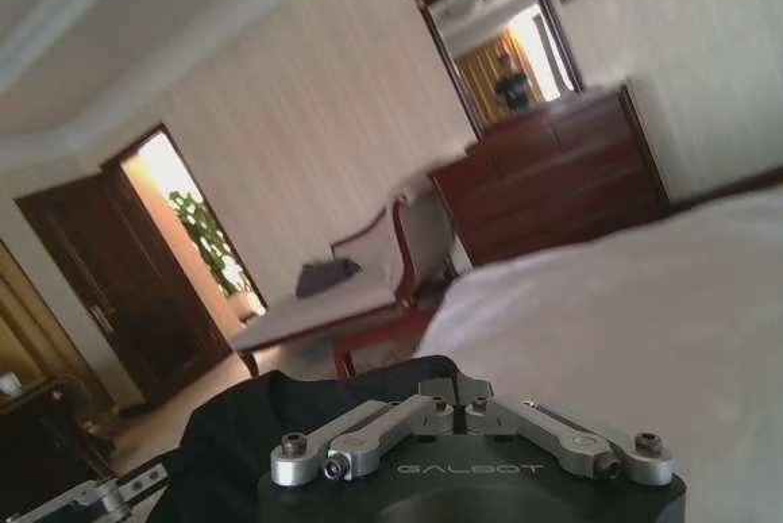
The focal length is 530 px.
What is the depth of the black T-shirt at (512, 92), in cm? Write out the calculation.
Physical span ≈ 20.2 cm
Edge pixels: (512, 75), (512, 110)
Span in the image = 110 − 75 = 35 px
Distance from the camera = focal length × physical span ÷ span in the image = 530 × 20.2 ÷ 35 = 305.9 cm
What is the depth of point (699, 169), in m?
2.994
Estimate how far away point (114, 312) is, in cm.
433.2
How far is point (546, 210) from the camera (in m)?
2.908
